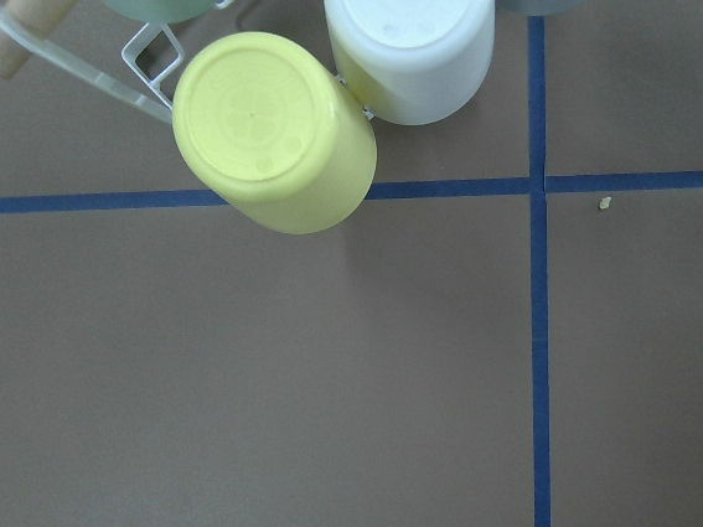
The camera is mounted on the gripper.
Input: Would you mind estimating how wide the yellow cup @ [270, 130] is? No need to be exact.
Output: 0.06 m.
